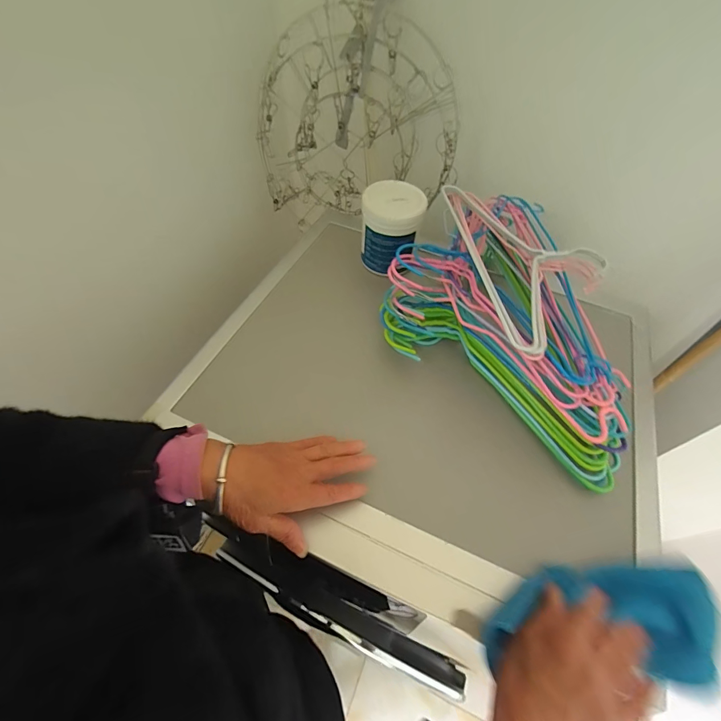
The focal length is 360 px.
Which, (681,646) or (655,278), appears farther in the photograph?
(655,278)

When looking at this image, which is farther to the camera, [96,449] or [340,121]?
[340,121]

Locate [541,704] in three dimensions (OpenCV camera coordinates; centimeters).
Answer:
(13.3, 25.2, 26.7)

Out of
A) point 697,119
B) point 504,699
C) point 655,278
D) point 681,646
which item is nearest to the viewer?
point 504,699

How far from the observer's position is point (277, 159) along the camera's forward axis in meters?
0.711

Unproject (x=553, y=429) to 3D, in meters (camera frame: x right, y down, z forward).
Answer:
(0.234, 0.084, 0.441)

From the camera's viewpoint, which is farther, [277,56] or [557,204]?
[557,204]

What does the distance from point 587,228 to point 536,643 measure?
0.821 meters

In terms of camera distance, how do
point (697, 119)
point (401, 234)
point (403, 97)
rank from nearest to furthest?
point (401, 234) < point (403, 97) < point (697, 119)

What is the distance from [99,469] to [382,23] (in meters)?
0.683

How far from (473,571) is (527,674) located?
0.088 meters

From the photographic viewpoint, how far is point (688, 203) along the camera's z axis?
72.6cm

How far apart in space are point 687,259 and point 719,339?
256 mm

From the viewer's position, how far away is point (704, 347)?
61.9cm

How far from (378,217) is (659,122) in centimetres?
60.4

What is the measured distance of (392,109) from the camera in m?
0.605

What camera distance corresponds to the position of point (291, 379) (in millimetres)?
628

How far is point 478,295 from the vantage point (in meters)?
0.450

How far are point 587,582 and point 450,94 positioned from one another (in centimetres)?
67.1

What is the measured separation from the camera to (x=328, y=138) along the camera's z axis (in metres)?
0.653

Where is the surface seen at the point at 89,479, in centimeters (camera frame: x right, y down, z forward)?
(-21.5, 9.4, 28.9)

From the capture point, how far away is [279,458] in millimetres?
349

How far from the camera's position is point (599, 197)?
30.91 inches
